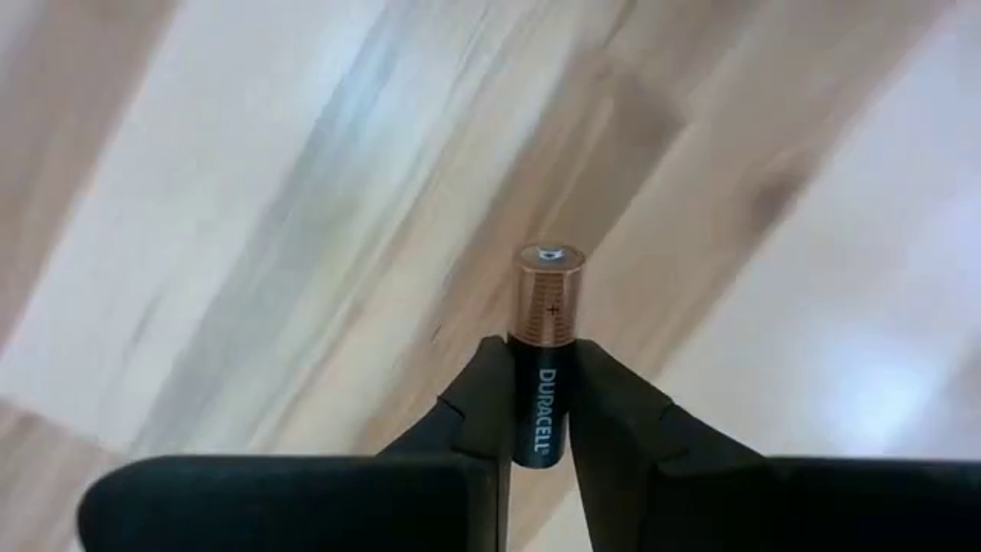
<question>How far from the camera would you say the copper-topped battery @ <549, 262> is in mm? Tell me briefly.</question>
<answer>95 mm or so.</answer>
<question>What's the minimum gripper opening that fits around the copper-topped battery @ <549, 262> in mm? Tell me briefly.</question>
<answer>Somewhere near 12 mm.</answer>
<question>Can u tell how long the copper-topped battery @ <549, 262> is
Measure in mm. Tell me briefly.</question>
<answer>around 20 mm</answer>
